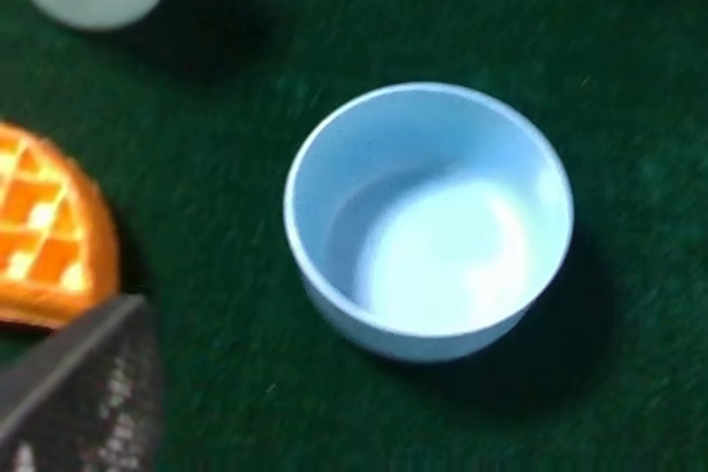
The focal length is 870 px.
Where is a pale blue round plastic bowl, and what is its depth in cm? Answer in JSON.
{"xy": [364, 320], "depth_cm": 32.0}
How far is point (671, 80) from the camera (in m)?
0.46
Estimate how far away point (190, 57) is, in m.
0.44
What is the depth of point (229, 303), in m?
0.38
